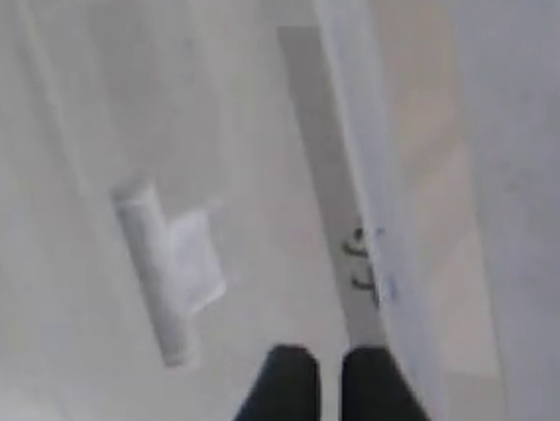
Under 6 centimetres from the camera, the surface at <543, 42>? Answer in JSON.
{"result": false}
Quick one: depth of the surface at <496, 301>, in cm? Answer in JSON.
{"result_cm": 14.2}
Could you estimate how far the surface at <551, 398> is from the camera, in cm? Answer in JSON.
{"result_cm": 14.5}
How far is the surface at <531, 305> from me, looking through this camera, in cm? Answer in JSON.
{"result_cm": 13.9}
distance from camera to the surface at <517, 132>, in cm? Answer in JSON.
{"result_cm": 12.8}
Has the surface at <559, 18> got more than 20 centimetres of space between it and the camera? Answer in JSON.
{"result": false}
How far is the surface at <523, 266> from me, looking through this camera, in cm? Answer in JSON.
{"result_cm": 13.7}
